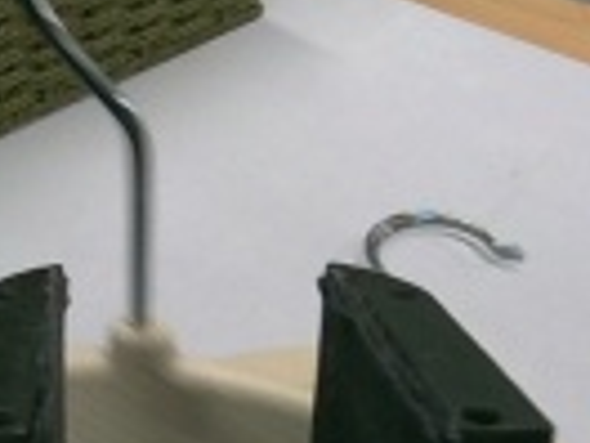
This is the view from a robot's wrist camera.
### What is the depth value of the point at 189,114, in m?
In this image, the depth of the point at 189,114 is roughly 0.450 meters.

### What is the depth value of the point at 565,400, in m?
In this image, the depth of the point at 565,400 is roughly 0.319 meters.

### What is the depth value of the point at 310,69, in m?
In this image, the depth of the point at 310,69 is roughly 0.483 meters.

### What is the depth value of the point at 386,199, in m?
In this image, the depth of the point at 386,199 is roughly 0.402 meters.

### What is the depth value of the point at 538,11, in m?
In this image, the depth of the point at 538,11 is roughly 0.575 meters.

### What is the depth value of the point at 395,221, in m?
In this image, the depth of the point at 395,221 is roughly 0.386 meters.

